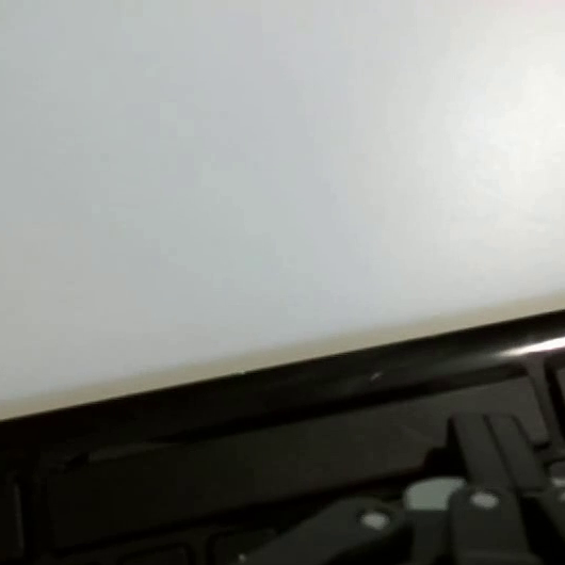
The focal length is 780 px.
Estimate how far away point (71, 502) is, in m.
0.17
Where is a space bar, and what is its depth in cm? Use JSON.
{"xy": [157, 488], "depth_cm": 16.9}
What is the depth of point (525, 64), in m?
0.22
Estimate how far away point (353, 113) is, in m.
0.21
